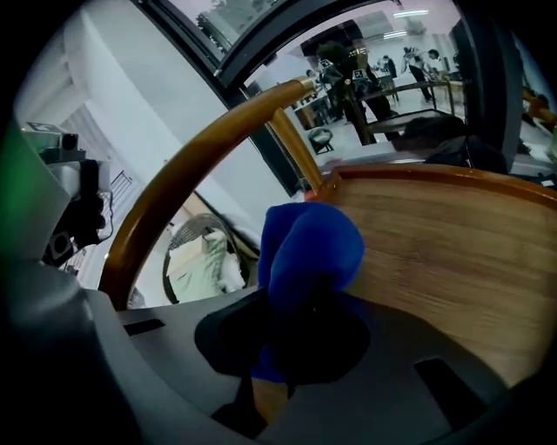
Input: Which is more close to camera, the blue cloth at pixel 307,247 or the spot at 370,235?
Output: The blue cloth at pixel 307,247
Input: What's the depth of the spot at 224,180 in this frame?
Output: About 0.458 metres
Input: Is the camera closer to the spot at 390,160 than to the spot at 278,127?
Output: No
Input: Is the spot at 244,187 farther from the camera than the spot at 285,179?
Output: No
Input: Where along the depth axis is the spot at 336,245, counting from the camera?
Output: About 0.083 metres
Input: Let me check the distance from the blue cloth at pixel 307,247 to the spot at 370,235.
Output: About 0.068 metres
